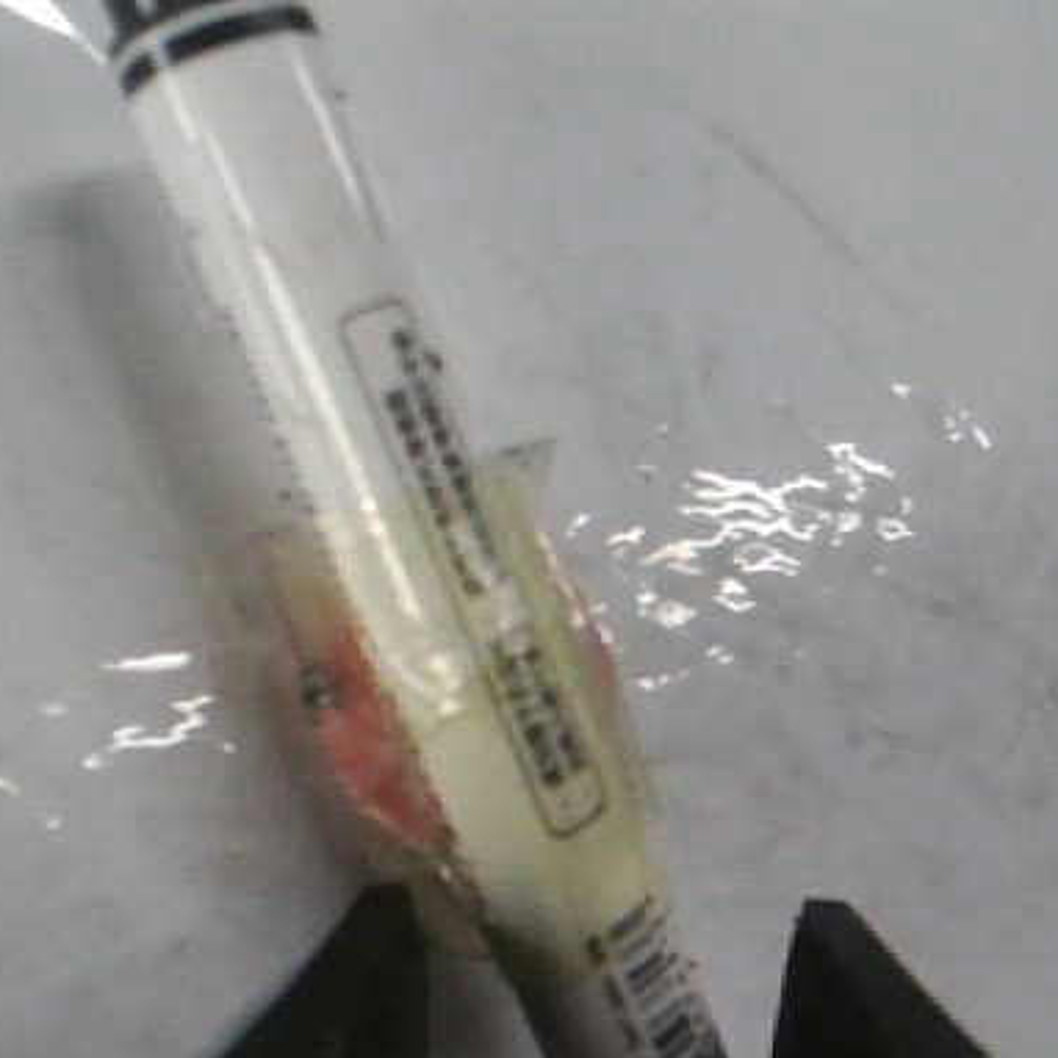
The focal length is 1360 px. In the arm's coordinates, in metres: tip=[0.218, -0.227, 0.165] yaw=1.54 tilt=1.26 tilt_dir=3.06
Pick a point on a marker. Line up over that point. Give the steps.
Marker: pixel (474, 638)
Spot straight below the gripper: (598, 997)
Gap right in the image ≈ -0.015 m
Gap up in the image ≈ 0.010 m
Image right, in the arm's axes = (cos(yaw), sin(yaw)) = (cos(1.54), sin(1.54)) = (0.031, 1.000)
Image up, in the arm's axes = (-sin(yaw), cos(yaw)) = (-1.000, 0.031)
Move = gap right · image right + gap up · image up = -0.015 · (0.031, 1.000) + 0.010 · (-1.000, 0.031) = (-0.010, -0.015) m
New position = tip + move = (0.218, -0.227) + (-0.010, -0.015) = (0.208, -0.242) m
Distance to move = √((-0.010)² + (-0.015)²) = 0.018 m
Lined up already (within 0.02 m)? 0.018 < 0.02, so yes
